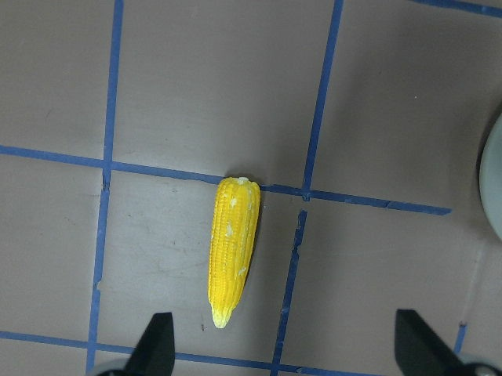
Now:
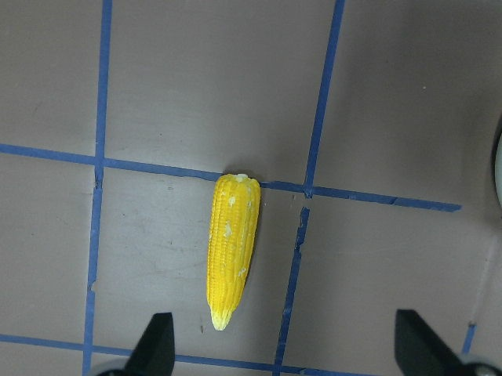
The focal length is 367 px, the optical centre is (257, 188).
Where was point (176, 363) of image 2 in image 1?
[177, 361]
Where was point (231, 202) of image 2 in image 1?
[233, 203]
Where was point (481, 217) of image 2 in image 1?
[470, 220]
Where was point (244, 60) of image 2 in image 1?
[246, 70]
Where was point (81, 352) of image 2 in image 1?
[85, 350]
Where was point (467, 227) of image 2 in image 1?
[458, 230]
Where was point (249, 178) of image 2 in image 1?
[250, 181]
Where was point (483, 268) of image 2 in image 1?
[473, 269]
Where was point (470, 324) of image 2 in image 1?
[461, 324]
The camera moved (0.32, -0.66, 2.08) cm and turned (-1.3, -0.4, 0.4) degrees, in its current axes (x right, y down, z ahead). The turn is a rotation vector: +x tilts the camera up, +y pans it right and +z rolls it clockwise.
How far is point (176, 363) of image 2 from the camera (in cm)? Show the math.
In image 1: (177, 361)
Lens distortion: small
With the camera's turn undone = (177, 361) rotated by (1.3, 0.4, -0.4) degrees = (182, 351)
Disparity in y = 351 - 363 = -12 px
Pixels from centre = 351 - 188 = 163 px
Depth = (focal length * move down - pixels from centre * move ahead) / disparity = (367 * (-0.66) - 163 * 2.08) / (-12) = (-242.22 - 339.04) / (-12) = -581.26 / (-12) = 48.4 cm
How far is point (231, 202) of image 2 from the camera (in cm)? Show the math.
In image 1: (233, 203)
Lens distortion: small
With the camera's turn undone = (233, 203) rotated by (1.3, 0.4, -0.4) degrees = (236, 195)
Disparity in y = 195 - 202 = -7 px, too small to triangulate
Depth by eye: about 38.6 cm
